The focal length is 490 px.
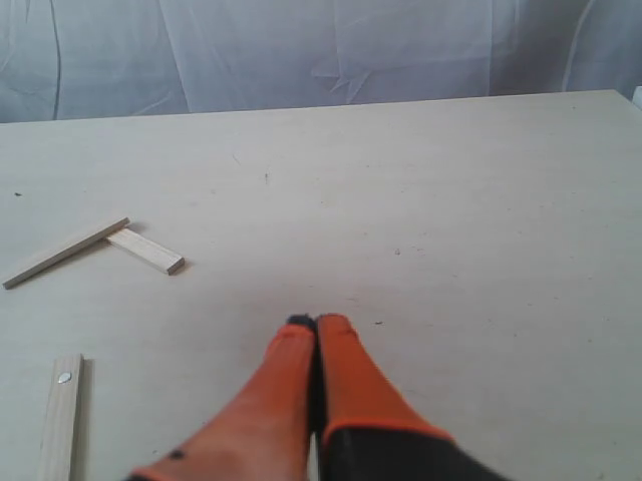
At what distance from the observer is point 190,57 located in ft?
2.488

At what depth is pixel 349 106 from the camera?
66.9 cm

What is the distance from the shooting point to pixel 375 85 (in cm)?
75.5

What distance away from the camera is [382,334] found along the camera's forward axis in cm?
34.1

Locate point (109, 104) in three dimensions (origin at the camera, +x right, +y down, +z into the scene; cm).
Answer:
(-34.5, -19.1, 82.0)

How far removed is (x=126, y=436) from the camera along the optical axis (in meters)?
0.292

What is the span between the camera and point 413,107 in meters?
0.650

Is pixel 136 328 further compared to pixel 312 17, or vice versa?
pixel 312 17

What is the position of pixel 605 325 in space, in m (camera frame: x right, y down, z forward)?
(0.192, 0.070, 0.335)

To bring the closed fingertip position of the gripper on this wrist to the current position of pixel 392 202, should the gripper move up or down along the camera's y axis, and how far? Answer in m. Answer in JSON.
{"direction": "up", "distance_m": 0.049}

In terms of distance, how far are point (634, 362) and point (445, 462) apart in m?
0.310

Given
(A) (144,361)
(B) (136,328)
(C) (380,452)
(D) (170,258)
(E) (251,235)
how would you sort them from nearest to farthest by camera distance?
1. (C) (380,452)
2. (A) (144,361)
3. (B) (136,328)
4. (D) (170,258)
5. (E) (251,235)

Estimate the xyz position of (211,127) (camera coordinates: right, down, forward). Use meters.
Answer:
(-0.141, -0.121, 0.643)

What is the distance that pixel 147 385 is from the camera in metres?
0.320

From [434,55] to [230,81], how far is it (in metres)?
0.312

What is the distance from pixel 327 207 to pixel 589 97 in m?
0.402

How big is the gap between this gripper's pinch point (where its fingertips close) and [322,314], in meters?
0.241

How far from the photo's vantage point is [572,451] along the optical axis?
267 mm

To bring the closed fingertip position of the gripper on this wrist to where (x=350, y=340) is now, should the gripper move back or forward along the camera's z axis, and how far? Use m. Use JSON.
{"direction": "back", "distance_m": 0.018}

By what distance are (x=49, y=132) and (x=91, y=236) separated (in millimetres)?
302

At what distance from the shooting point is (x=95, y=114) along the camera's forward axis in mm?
835

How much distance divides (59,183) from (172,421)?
357 millimetres

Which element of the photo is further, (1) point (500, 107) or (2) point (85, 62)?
(2) point (85, 62)

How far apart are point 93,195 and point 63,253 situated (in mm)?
108

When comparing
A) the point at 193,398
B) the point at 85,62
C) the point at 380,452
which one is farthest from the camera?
the point at 85,62

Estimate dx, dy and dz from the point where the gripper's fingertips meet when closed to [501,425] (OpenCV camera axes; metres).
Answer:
(0.103, 0.084, 0.161)

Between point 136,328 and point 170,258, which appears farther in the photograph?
point 170,258
